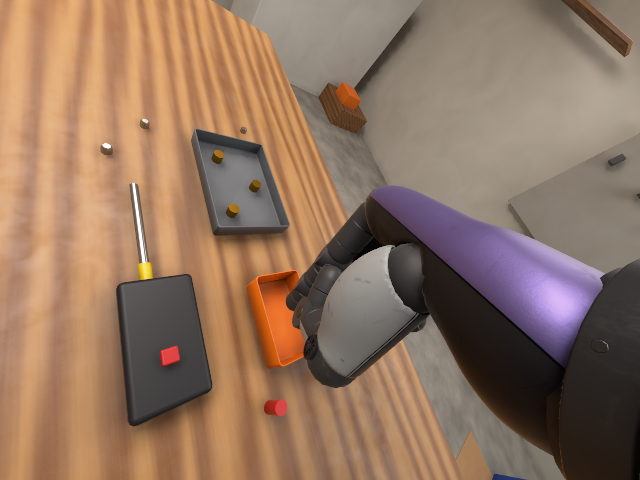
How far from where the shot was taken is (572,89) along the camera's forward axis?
187.0 centimetres

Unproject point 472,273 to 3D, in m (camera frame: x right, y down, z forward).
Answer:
(0.058, 0.013, 0.091)

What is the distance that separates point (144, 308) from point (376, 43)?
3381 mm

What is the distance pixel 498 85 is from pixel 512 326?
9.968 feet

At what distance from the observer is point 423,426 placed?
0.544m

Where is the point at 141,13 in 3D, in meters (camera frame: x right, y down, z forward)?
(-0.460, -0.584, 0.612)

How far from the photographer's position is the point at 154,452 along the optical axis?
0.280 metres

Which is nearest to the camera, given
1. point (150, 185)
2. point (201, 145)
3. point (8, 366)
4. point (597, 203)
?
point (8, 366)

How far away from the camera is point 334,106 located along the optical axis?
2.830m

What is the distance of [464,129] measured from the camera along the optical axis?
2.424m

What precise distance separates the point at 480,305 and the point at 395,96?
350.0 cm

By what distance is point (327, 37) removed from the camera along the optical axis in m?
2.414

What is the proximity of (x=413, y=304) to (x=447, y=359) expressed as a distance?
97.63 inches

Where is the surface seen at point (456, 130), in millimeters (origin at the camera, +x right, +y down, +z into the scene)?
(1425, -1143, 2477)

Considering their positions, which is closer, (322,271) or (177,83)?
(322,271)

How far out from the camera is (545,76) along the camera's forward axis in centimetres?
197.6

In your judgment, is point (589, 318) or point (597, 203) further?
point (597, 203)

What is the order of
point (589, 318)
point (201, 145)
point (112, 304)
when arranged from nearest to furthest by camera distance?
point (589, 318) → point (112, 304) → point (201, 145)

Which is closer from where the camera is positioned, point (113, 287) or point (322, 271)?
point (322, 271)

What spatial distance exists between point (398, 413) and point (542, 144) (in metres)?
2.564

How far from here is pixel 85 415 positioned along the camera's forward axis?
0.262 meters

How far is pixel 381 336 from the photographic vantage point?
129mm

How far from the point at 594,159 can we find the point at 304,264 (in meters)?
2.477
